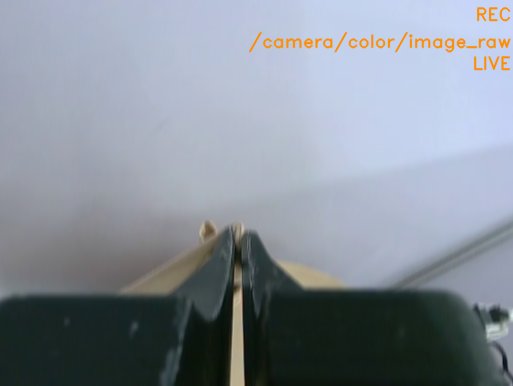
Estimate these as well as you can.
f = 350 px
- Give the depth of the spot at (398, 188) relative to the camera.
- Approx. 57.6 centimetres.
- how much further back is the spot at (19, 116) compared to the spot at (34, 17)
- Approx. 5.7 centimetres.
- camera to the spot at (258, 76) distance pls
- Approx. 35.4 centimetres.
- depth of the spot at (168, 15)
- Approx. 28.8 centimetres.
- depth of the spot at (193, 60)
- Approx. 32.4 centimetres.
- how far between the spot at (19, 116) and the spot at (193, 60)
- Approx. 17.2 centimetres.
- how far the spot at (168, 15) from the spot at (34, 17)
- Approx. 10.2 centimetres.
